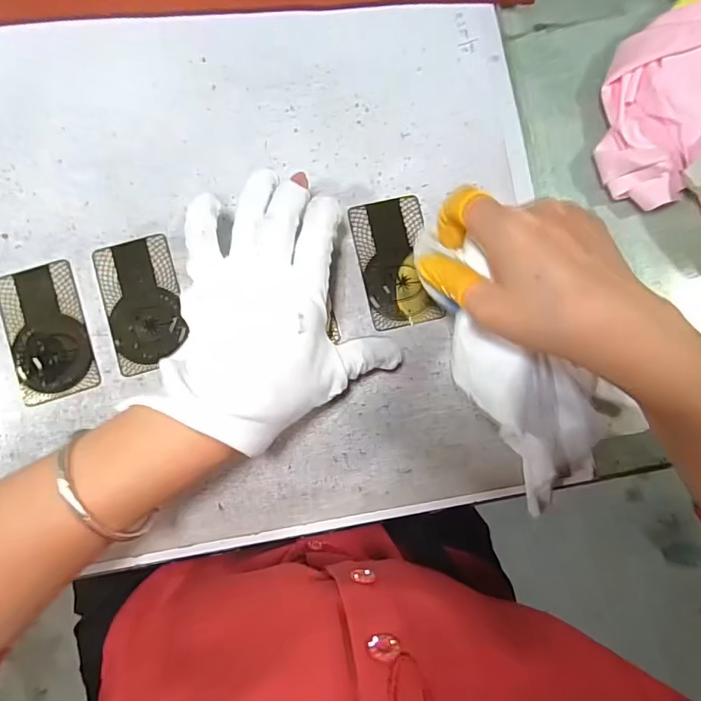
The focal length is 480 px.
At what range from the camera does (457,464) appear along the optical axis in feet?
0.998

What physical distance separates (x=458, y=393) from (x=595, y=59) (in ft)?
0.881

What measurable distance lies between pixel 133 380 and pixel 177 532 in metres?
0.099

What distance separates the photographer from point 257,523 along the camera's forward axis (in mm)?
298

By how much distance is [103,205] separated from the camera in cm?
31.6

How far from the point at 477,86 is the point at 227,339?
254 mm

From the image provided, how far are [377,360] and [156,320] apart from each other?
0.146m

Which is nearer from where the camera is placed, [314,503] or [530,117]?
[314,503]

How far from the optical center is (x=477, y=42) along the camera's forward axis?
0.339 m

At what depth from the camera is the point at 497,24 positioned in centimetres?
34.4

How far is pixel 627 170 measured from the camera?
0.319 meters

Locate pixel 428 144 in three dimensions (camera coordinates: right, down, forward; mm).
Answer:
(54, -143, 331)

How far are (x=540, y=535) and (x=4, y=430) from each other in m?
0.947

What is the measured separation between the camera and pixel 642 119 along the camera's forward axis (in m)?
0.328

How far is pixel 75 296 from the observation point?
310 millimetres

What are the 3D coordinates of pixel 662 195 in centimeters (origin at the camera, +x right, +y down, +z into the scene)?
(21.2, -10.5, 32.4)

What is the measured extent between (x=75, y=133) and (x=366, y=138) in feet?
0.645

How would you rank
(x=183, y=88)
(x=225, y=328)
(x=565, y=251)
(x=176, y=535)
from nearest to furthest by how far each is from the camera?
1. (x=565, y=251)
2. (x=225, y=328)
3. (x=176, y=535)
4. (x=183, y=88)

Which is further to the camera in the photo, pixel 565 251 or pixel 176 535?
pixel 176 535

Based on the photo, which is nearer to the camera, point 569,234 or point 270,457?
point 569,234

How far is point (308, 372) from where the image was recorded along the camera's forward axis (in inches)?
9.85

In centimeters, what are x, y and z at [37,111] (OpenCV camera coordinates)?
(-21.1, -16.1, 32.1)

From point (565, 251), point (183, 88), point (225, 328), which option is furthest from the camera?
point (183, 88)
